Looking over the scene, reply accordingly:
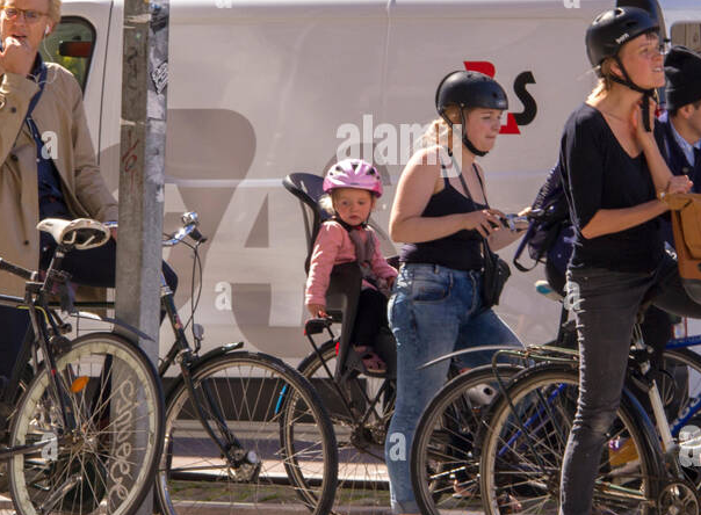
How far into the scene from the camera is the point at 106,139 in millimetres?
20212

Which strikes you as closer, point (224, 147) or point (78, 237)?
point (78, 237)

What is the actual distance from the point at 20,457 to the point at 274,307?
213 inches

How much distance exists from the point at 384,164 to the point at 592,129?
5814 millimetres

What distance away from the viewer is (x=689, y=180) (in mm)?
14236

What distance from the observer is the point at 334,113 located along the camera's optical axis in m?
19.6

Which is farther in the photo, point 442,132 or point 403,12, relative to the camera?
point 403,12

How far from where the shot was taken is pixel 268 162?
65.2 feet

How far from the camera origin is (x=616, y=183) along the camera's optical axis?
13.6 m

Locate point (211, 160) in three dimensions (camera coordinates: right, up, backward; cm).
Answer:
(-65, 46, -2002)

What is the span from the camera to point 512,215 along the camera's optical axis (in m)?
16.4

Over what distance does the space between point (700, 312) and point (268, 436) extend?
194cm

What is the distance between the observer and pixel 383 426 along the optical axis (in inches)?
668

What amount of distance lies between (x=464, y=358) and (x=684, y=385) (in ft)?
6.63

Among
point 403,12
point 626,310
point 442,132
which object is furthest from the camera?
point 403,12

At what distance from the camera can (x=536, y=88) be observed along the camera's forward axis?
1909cm

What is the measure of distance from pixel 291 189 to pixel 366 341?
3.43ft

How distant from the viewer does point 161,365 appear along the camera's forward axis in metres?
15.4

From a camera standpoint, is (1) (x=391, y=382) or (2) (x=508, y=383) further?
(1) (x=391, y=382)

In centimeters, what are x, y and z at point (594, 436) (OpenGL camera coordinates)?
(78, -57, -1361)

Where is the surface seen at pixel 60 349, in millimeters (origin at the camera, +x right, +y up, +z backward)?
(-994, -317, -14588)

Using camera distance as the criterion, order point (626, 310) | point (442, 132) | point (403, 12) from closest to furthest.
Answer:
point (626, 310), point (442, 132), point (403, 12)

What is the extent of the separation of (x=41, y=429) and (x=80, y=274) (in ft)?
3.57
